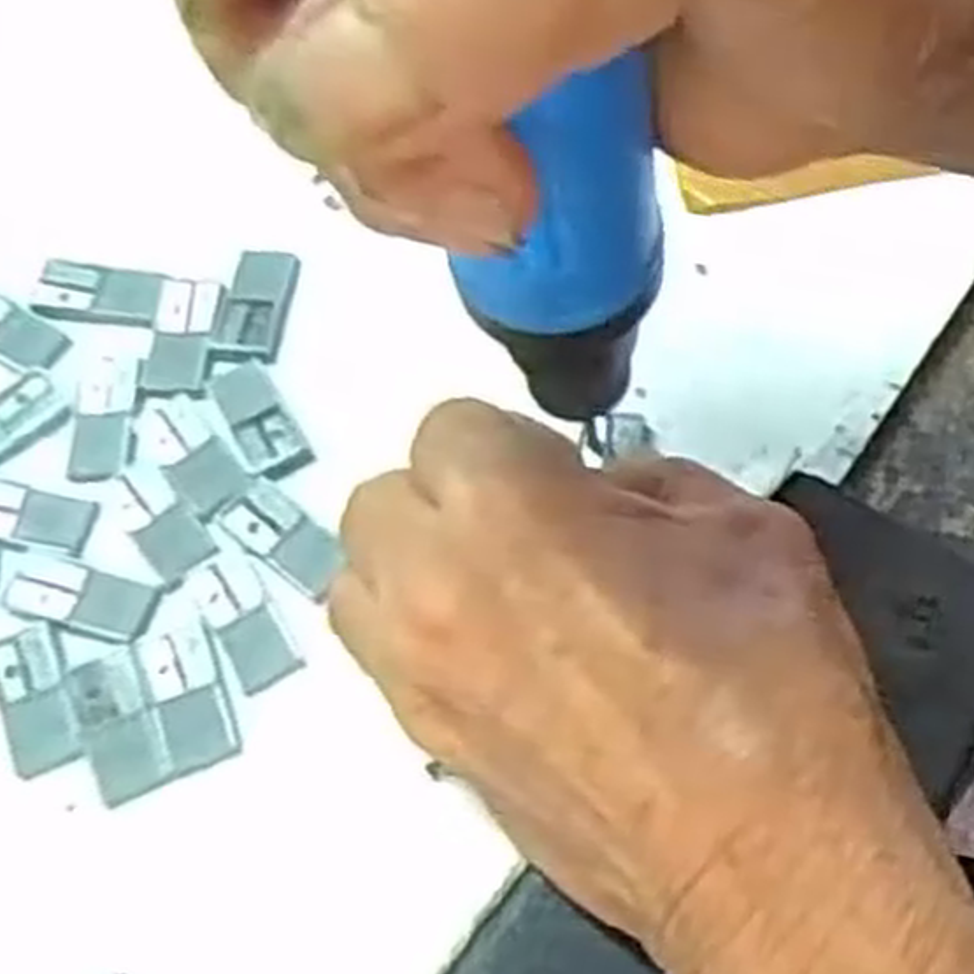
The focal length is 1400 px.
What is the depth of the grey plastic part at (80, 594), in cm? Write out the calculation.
Endpoints: (11, 577), (151, 617)
Real size ~ 2.8 cm
Size in pixels = sqrt((151 - 11)**2 + (617 - 577)**2) = 146 px
Distance = focal length * real size / size in pixels = 1400 * 2.8 / 146 = 26.8 cm
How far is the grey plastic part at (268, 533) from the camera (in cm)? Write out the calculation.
Endpoints: (224, 507), (325, 591)
Real size ~ 2.6 cm
Size in pixels = sqrt((325 - 224)**2 + (591 - 507)**2) = 131 px
Distance = focal length * real size / size in pixels = 1400 * 2.6 / 131 = 27.8 cm
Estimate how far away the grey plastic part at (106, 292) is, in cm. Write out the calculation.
Endpoints: (37, 286), (157, 303)
Real size ~ 2.7 cm
Size in pixels = sqrt((157 - 37)**2 + (303 - 286)**2) = 121 px
Distance = focal length * real size / size in pixels = 1400 * 2.7 / 121 = 31.2 cm
